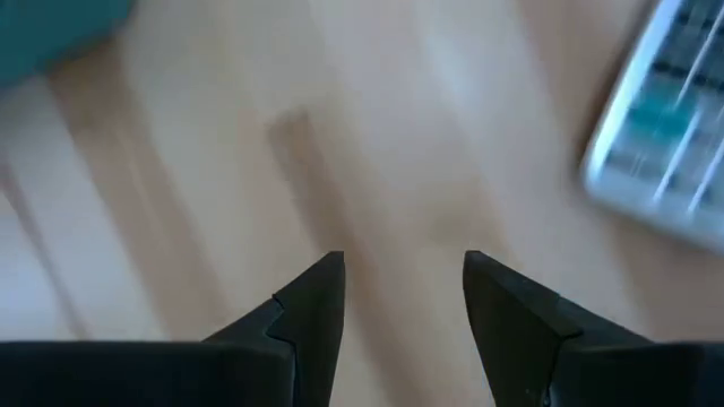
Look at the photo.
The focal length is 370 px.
Give the depth of pixel (458, 315) relative to the camera. Reply in plain English.
The image puts pixel (458, 315) at a depth of 17.8cm.
Could you tell me how far apart pixel (368, 370) and pixel (105, 36) really are? Reply in plain English.
A straight line from pixel (368, 370) to pixel (105, 36) would be 20.9cm long.
What is the distance between the camera and pixel (324, 207)? Reply in plain English.
The camera sees pixel (324, 207) at a depth of 17.7cm.
Would you say pixel (214, 136) sits under 8.7cm away from the camera?
no
What's the depth to pixel (368, 370)? Reply in plain English.
In camera coordinates, pixel (368, 370) has a depth of 18.1cm.
How far is pixel (324, 207) from pixel (255, 263)? Reply in plain English.
The actual distance between pixel (324, 207) and pixel (255, 263) is close to 4.5cm.
Estimate the true distance between pixel (458, 315) and pixel (386, 260). Reply in plain English.
distance from pixel (458, 315) to pixel (386, 260) is roughly 4.4cm
I want to know how far pixel (386, 260) is from the camera. Reply in plain English.
The distance from the camera to pixel (386, 260) comes out to 17.8cm.
